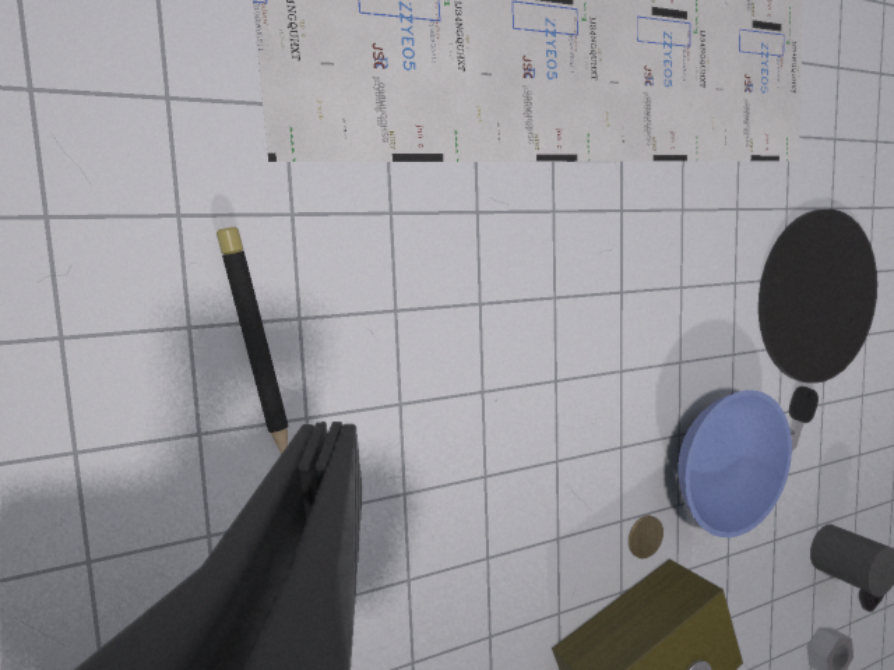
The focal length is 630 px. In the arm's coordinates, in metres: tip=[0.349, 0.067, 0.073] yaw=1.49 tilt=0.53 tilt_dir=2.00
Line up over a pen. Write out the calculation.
Pen: pixel (253, 334)
Spot straight below the gripper: (244, 363)
Gap right in the image ≈ 0.003 m
Gap up in the image ≈ 0.012 m
Image right, in the arm's axes = (cos(yaw), sin(yaw)) = (cos(1.49), sin(1.49)) = (0.081, 0.997)
Image up, in the arm's axes = (-sin(yaw), cos(yaw)) = (-0.997, 0.081)
Move = gap right * image right + gap up * image up = 0.003 * (0.081, 0.997) + 0.012 * (-0.997, 0.081) = (-0.012, 0.004) m
Target = tip + move = (0.349, 0.067) + (-0.012, 0.004) = (0.337, 0.071) m
Distance to move = sqrt((-0.012)^2 + 0.004^2) = 0.013 m
Already lined up (within 0.02 m)? 0.013 < 0.02, so yes
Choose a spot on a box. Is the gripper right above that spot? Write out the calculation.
Box: pixel (657, 627)
Spot straight below the gripper: (244, 363)
Gap right in the image ≈ 0.181 m
Gap up in the image ≈ -0.144 m
Image right, in the arm's axes = (cos(yaw), sin(yaw)) = (cos(1.49), sin(1.49)) = (0.081, 0.997)
Image up, in the arm's axes = (-sin(yaw), cos(yaw)) = (-0.997, 0.081)
Move = gap right * image right + gap up * image up = 0.181 * (0.081, 0.997) + (-0.144) * (-0.997, 0.081) = (0.158, 0.169) m
Target = tip + move = (0.349, 0.067) + (0.158, 0.169) = (0.507, 0.236) m
Distance to move = sqrt(0.158^2 + 0.169^2) = 0.231 m
Lined up (within 0.02 m)? 0.231 >= 0.02, so no
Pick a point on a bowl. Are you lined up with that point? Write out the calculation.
Bowl: pixel (735, 462)
Spot straight below the gripper: (244, 363)
Gap right in the image ≈ 0.263 m
Gap up in the image ≈ -0.083 m
Image right, in the arm's axes = (cos(yaw), sin(yaw)) = (cos(1.49), sin(1.49)) = (0.081, 0.997)
Image up, in the arm's axes = (-sin(yaw), cos(yaw)) = (-0.997, 0.081)
Move = gap right * image right + gap up * image up = 0.263 * (0.081, 0.997) + (-0.083) * (-0.997, 0.081) = (0.104, 0.255) m
Target = tip + move = (0.349, 0.067) + (0.104, 0.255) = (0.453, 0.322) m
Distance to move = sqrt(0.104^2 + 0.255^2) = 0.275 m
Lined up (within 0.02 m)? 0.275 >= 0.02, so no
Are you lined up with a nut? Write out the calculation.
Nut: pixel (830, 649)
Spot straight below the gripper: (244, 363)
Gap right in the image ≈ 0.345 m
Gap up in the image ≈ -0.218 m
Image right, in the arm's axes = (cos(yaw), sin(yaw)) = (cos(1.49), sin(1.49)) = (0.081, 0.997)
Image up, in the arm's axes = (-sin(yaw), cos(yaw)) = (-0.997, 0.081)
Move = gap right * image right + gap up * image up = 0.345 * (0.081, 0.997) + (-0.218) * (-0.997, 0.081) = (0.245, 0.326) m
Target = tip + move = (0.349, 0.067) + (0.245, 0.326) = (0.594, 0.393) m
Distance to move = sqrt(0.245^2 + 0.326^2) = 0.408 m
Lined up (within 0.02 m)? 0.408 >= 0.02, so no
